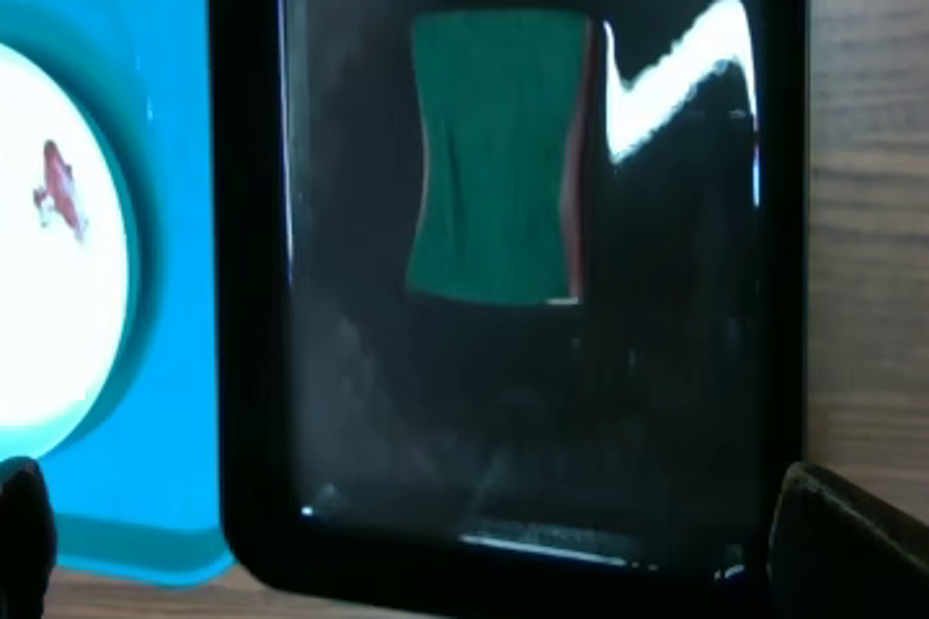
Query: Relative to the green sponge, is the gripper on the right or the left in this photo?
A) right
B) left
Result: B)
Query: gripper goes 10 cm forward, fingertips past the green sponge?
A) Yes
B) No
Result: B)
